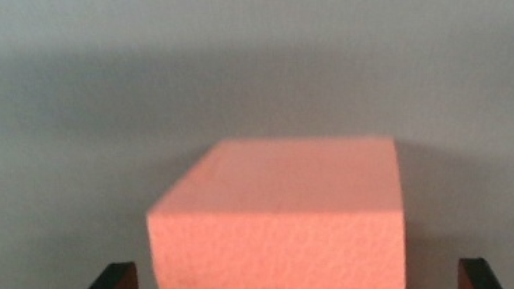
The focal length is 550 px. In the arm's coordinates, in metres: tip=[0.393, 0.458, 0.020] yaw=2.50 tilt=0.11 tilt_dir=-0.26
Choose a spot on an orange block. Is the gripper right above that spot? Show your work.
Orange block: pixel (278, 279)
Going straight down, the gripper lands at: (300, 267)
Gap right in the picture ≈ 0.001 m
Gap up in the picture ≈ 0.017 m (measured in the arm's xy plane; from this camera angle, the point appears below the landing spot)
Picture right, in the arm's axes = (cos(yaw), sin(yaw)) = (cos(2.50), sin(2.50)) = (-0.801, 0.598)
Picture up, in the arm's axes = (-sin(yaw), cos(yaw)) = (-0.598, -0.801)
Move = gap right × picture right + gap up × picture up = 0.001 × (-0.801, 0.598) + 0.017 × (-0.598, -0.801) = (-0.011, -0.013) m
New position = tip + move = (0.393, 0.458) + (-0.011, -0.013) = (0.382, 0.445) m
Distance to move = √((-0.011)² + (-0.013)²) = 0.017 m
Lined up (within 0.02 m)? 0.017 < 0.02, so yes
